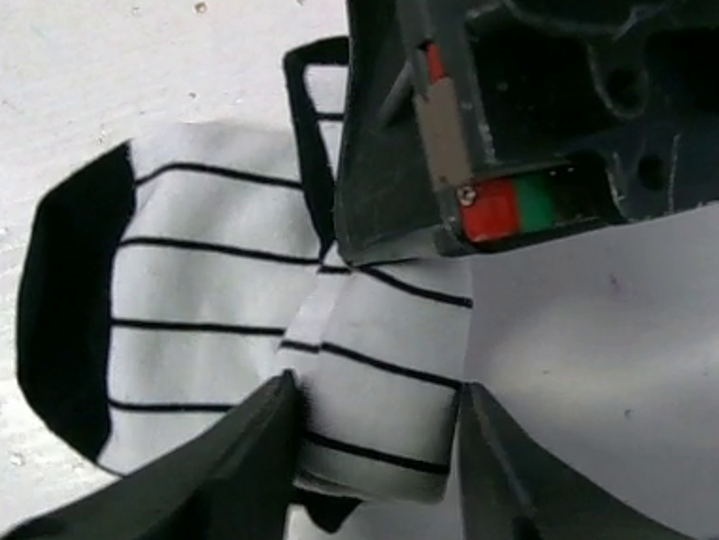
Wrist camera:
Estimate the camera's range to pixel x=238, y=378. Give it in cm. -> about 16.3 cm
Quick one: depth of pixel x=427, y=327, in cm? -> about 14.4 cm
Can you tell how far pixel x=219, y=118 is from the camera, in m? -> about 0.186 m
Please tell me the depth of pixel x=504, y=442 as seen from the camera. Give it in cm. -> about 10.4 cm
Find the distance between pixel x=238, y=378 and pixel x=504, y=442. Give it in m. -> about 0.075 m
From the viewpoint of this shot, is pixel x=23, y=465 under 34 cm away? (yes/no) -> yes
